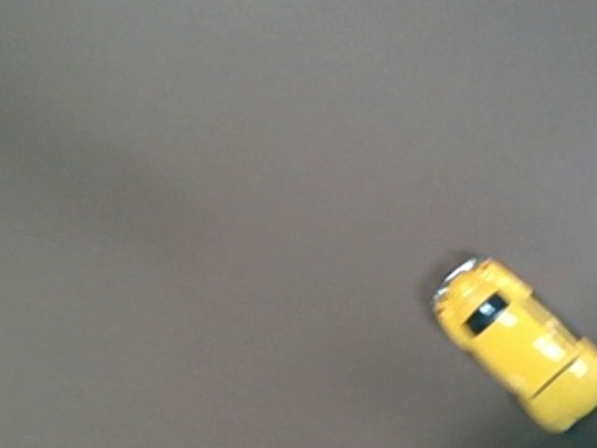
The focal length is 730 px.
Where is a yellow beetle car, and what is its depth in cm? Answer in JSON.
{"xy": [486, 309], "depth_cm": 37.3}
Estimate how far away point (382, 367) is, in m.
0.423
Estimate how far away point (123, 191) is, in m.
0.408
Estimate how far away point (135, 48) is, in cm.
38.8
